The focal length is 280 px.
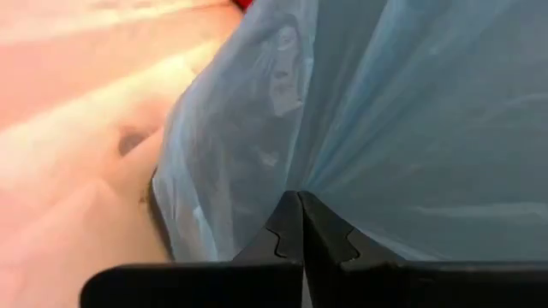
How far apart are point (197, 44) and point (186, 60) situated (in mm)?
37

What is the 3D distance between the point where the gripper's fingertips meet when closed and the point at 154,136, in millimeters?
142

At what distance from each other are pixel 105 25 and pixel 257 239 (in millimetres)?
233

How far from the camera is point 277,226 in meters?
0.074

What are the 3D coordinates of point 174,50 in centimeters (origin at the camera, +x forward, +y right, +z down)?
(26.3, -9.7, -10.1)

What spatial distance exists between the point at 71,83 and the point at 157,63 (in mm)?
77

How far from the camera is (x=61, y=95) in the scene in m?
0.168

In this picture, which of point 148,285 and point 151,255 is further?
point 151,255

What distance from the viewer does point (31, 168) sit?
0.463 ft

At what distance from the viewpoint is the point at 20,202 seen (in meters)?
0.132

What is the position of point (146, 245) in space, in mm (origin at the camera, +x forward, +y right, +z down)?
(166, -78, 54)

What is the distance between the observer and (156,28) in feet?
0.845

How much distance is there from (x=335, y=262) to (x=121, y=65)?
0.722 ft

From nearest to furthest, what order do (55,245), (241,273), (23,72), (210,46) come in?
(241,273) → (55,245) → (23,72) → (210,46)

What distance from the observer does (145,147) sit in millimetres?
195

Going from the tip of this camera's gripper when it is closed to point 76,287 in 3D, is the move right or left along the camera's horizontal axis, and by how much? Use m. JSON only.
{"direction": "left", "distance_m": 0.107}

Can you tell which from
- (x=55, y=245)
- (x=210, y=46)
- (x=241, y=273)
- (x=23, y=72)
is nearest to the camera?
(x=241, y=273)

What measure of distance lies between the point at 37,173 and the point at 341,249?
0.525 feet

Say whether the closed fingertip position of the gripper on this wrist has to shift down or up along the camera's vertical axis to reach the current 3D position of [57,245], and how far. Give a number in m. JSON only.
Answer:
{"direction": "down", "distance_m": 0.025}

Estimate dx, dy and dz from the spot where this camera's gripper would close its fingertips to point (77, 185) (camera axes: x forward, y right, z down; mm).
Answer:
(44, -121, -3)

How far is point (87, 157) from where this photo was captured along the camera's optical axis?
16.4 centimetres

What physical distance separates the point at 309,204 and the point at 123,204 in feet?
0.426

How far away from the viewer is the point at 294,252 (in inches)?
2.40

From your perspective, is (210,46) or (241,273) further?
(210,46)

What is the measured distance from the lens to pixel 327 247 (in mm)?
65

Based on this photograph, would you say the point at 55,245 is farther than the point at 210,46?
No

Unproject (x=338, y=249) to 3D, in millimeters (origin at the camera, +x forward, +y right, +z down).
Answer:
(63, 14, 21)
